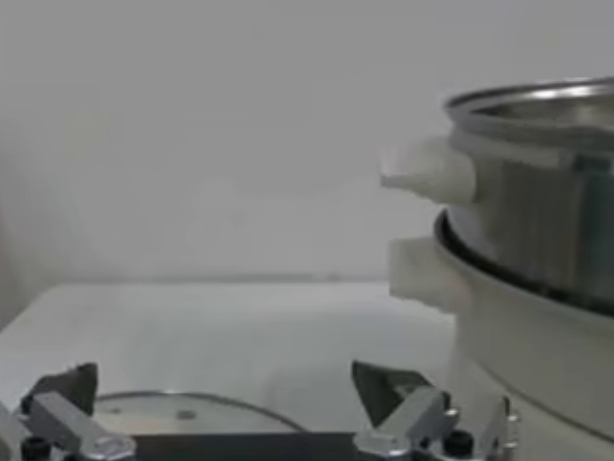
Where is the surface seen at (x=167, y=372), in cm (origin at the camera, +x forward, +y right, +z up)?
(51.9, -11.7, -11.8)

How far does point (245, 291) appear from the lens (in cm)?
69.2

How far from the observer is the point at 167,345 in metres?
0.566

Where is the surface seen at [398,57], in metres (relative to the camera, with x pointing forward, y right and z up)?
(0.661, 0.087, 0.174)

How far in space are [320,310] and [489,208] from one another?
13.47 inches

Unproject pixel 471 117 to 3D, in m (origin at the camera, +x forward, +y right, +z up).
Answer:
(0.319, 0.076, 0.054)

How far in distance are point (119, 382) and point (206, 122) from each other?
300 millimetres

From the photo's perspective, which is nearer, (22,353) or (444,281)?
(444,281)

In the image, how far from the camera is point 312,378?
513 mm

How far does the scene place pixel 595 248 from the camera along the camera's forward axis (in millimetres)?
268

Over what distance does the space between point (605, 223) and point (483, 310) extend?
0.279ft

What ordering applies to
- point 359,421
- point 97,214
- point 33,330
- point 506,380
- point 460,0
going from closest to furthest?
1. point 506,380
2. point 359,421
3. point 33,330
4. point 460,0
5. point 97,214

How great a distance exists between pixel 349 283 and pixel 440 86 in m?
0.223

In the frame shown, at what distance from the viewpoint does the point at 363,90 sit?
670 millimetres

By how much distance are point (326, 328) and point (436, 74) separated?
27.7 centimetres

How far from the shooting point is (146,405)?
45.5 centimetres

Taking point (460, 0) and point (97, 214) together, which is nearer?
point (460, 0)

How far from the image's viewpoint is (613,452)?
0.287m

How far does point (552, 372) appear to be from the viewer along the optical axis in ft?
0.984

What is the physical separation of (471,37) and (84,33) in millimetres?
397

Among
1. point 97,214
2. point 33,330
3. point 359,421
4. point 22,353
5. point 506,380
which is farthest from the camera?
point 97,214

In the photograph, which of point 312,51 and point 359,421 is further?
point 312,51

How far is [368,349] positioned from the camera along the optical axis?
0.562 meters
